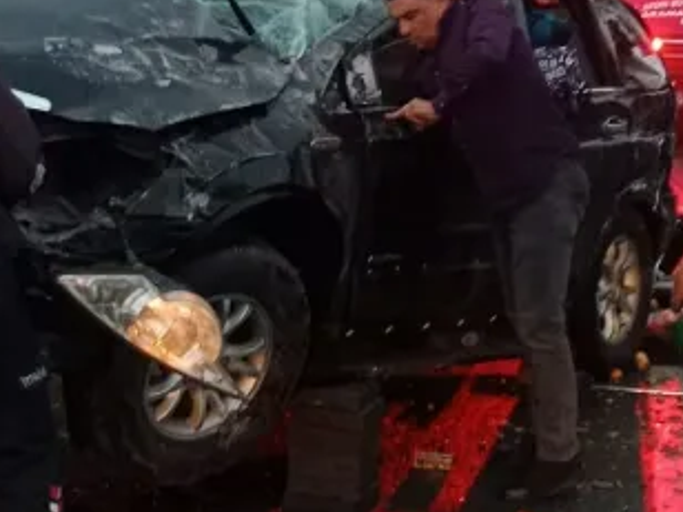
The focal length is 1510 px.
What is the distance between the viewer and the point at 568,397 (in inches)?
213

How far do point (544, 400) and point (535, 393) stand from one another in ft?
0.13

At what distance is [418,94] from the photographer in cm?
522

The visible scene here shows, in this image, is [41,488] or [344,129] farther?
[344,129]

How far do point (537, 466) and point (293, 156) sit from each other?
60.1 inches

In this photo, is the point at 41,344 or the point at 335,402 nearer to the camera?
the point at 41,344

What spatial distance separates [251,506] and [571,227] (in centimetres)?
148

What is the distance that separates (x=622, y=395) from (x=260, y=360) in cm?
244

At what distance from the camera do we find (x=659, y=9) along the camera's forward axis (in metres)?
12.6

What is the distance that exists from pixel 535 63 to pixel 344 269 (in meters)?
1.00

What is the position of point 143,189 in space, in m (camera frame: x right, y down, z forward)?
(-0.58, -0.19, 4.38)

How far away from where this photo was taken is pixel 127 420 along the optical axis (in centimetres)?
434

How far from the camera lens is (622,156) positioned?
6.36 metres

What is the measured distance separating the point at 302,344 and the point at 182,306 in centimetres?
82

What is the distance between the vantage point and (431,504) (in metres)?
5.27

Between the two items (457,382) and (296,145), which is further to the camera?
(457,382)

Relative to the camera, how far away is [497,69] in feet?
16.6

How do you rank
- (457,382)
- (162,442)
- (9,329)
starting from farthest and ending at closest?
(457,382)
(162,442)
(9,329)

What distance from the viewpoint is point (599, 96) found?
6.21 metres

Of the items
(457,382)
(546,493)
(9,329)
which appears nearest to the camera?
(9,329)

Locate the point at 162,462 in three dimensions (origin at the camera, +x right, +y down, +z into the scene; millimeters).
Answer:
(-527, 608, 4427)

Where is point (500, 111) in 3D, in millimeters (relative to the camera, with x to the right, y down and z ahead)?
(530, -481, 5100)

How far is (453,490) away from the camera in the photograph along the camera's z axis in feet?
17.7
